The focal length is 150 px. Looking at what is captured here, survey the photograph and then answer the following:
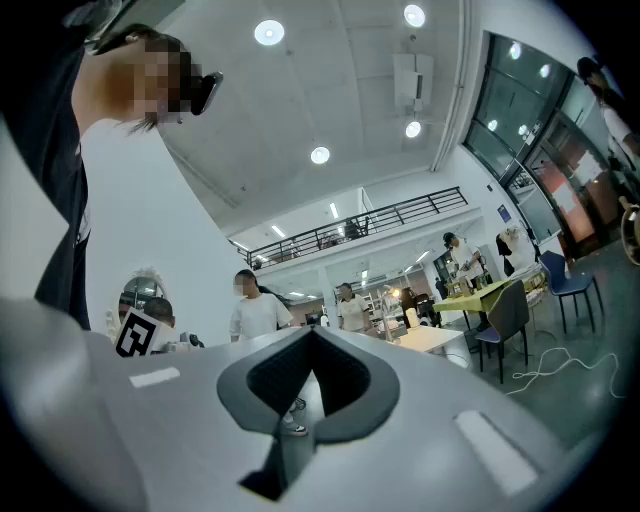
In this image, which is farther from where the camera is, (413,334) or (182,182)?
(182,182)

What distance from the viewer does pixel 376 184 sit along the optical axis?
491.1 cm

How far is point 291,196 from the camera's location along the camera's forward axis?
5380 millimetres

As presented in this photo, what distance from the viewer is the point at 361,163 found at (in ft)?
16.25

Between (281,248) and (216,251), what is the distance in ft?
10.36

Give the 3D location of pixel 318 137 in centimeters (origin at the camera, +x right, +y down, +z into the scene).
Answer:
(9.1, -358.0, 405.9)

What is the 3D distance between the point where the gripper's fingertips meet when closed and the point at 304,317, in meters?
8.56

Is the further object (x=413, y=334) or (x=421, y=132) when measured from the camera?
(x=421, y=132)

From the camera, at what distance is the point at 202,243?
1.64m

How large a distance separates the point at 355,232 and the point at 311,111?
3807 mm

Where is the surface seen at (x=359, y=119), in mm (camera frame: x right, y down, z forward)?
(1333, -4037, 3629)

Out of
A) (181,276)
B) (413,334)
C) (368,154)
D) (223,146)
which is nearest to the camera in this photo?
(413,334)

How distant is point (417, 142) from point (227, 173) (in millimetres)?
6882

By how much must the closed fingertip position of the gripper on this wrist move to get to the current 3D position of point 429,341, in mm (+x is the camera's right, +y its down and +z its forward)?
(683, 478, 591)

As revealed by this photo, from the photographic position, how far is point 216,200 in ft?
17.12

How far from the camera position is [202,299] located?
140.4 centimetres

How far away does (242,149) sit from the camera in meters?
3.90

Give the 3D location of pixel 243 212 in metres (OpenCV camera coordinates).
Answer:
(-2.977, -1.646, 5.812)

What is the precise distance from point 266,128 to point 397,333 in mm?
5344

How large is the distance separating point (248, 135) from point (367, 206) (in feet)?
15.14

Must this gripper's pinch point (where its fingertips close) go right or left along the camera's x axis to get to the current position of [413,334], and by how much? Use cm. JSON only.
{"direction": "right", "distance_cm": 76.3}

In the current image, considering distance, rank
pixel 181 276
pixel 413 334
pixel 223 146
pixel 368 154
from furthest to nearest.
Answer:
1. pixel 368 154
2. pixel 223 146
3. pixel 181 276
4. pixel 413 334

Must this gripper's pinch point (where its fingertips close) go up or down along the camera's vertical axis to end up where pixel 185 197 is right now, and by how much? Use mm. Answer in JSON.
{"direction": "up", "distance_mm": 735}

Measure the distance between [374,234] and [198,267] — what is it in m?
3.88

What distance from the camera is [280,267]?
444.1 centimetres

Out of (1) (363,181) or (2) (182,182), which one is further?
(1) (363,181)

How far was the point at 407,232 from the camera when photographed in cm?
375.2
